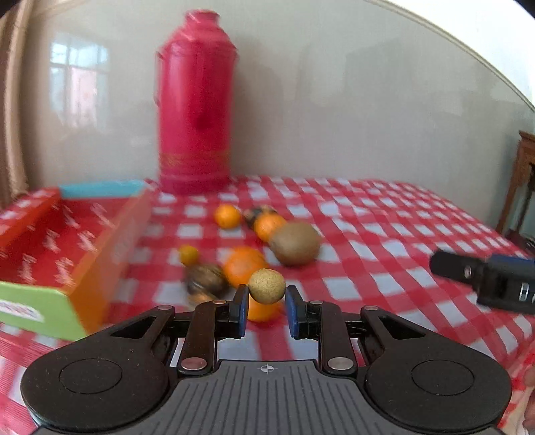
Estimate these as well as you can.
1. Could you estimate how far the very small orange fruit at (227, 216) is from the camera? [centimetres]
32.9 cm
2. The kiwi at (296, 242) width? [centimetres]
5.5 cm
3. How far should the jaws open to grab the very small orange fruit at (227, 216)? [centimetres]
3.7 cm
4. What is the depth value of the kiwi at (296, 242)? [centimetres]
26.1 cm
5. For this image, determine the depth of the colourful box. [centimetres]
26.9 cm
